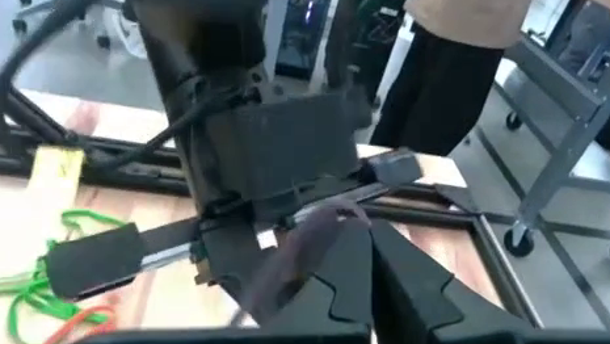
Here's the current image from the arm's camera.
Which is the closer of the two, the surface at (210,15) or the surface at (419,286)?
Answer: the surface at (419,286)
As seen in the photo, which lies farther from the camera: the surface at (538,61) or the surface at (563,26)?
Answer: the surface at (563,26)
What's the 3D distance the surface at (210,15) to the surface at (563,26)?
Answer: around 271.5 cm
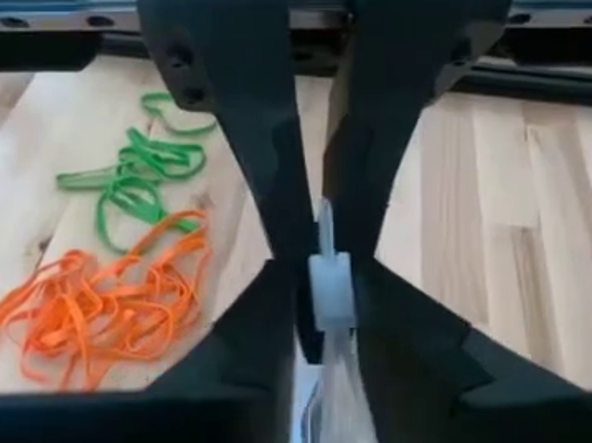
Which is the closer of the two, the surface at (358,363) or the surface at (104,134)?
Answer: the surface at (358,363)
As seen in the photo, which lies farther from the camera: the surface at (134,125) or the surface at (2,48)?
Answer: the surface at (134,125)
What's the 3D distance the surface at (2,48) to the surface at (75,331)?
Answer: around 22.6 cm
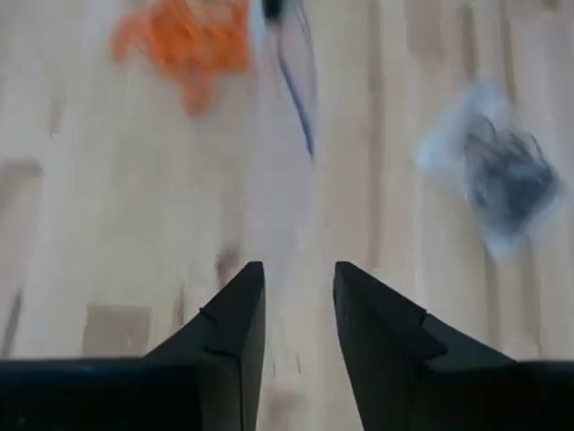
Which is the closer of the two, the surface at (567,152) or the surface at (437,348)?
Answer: the surface at (437,348)
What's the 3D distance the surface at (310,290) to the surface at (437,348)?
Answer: around 25.5 cm
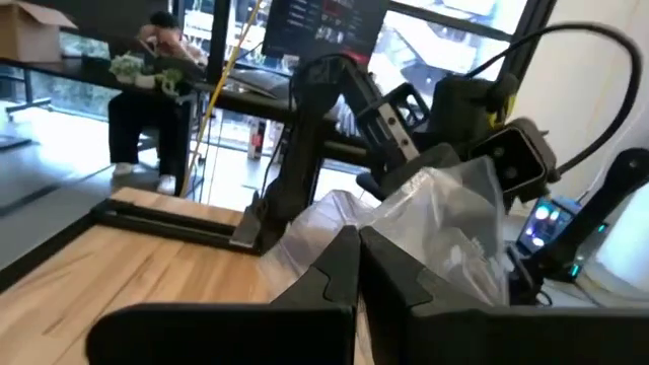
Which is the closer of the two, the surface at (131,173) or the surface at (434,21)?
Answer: the surface at (131,173)
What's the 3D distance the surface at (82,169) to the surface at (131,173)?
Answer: around 42.8 cm
